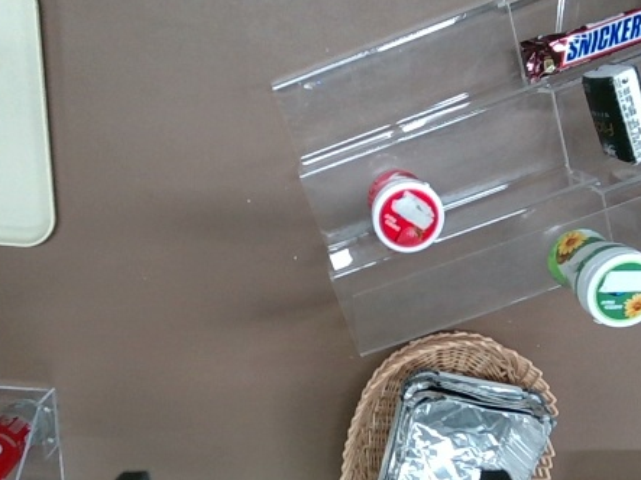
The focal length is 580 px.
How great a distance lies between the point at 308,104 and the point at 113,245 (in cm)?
24.6

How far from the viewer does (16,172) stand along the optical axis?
0.58m

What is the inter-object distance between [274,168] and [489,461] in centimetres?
36.6

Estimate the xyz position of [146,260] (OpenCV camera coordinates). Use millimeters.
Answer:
(-179, 22, 608)

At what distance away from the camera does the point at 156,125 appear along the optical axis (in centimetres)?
57.5

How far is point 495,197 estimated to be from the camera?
1.914 ft

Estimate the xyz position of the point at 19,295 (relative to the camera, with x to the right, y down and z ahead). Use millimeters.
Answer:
(-313, 59, 623)

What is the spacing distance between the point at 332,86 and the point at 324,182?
9.2cm

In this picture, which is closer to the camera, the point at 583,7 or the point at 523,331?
the point at 583,7

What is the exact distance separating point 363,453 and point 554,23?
48.0 centimetres

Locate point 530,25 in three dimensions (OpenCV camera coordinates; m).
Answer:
(0.197, -0.202, 0.545)

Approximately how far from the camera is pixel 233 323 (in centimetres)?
62.4

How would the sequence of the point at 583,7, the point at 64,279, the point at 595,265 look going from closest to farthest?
1. the point at 595,265
2. the point at 583,7
3. the point at 64,279

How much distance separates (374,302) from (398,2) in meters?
0.28

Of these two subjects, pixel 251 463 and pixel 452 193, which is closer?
pixel 452 193

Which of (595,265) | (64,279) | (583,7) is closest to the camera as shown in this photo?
(595,265)

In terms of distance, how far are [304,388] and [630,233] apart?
14.60 inches

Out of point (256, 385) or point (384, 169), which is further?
point (256, 385)

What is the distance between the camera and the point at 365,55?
1.801ft

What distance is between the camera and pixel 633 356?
2.039ft

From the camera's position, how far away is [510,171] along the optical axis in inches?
22.84

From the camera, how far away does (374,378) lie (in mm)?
607

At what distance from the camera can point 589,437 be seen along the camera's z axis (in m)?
0.65
